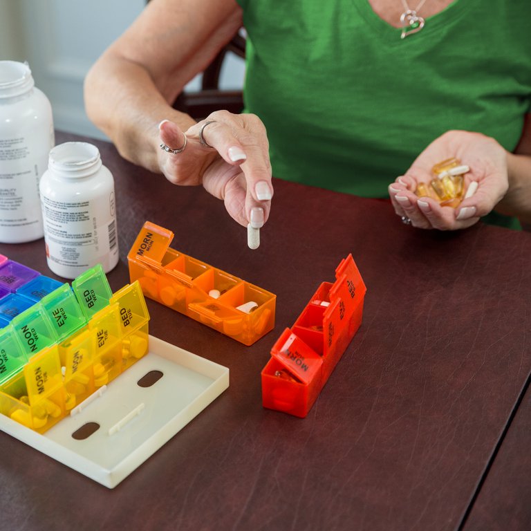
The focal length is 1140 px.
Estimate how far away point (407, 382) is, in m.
0.825
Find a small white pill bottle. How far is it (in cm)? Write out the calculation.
Location: (79, 211)
Opposite edges: (73, 142), (83, 272)
Size in the image = sqrt((83 - 73)**2 + (272 - 142)**2) = 130 px
Physical size ~ 9.9 cm
Depth = focal length * physical size / size in the image = 1140 * 9.9 / 130 = 86.8 cm
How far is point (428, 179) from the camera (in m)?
1.024
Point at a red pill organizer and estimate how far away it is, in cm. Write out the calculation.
Location: (314, 343)
Opposite edges: (276, 409), (357, 269)
Size in the image = sqrt((357 - 276)**2 + (409 - 269)**2) = 162 px
Physical size ~ 11.4 cm
Depth = focal length * physical size / size in the image = 1140 * 11.4 / 162 = 80.2 cm
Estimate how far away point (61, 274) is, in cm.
89.8
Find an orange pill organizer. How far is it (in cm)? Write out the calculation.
Location: (199, 287)
Opposite edges: (131, 247), (271, 329)
Size in the image = sqrt((271 - 131)**2 + (329 - 247)**2) = 162 px
Physical size ~ 12.3 cm
Depth = focal length * physical size / size in the image = 1140 * 12.3 / 162 = 86.6 cm
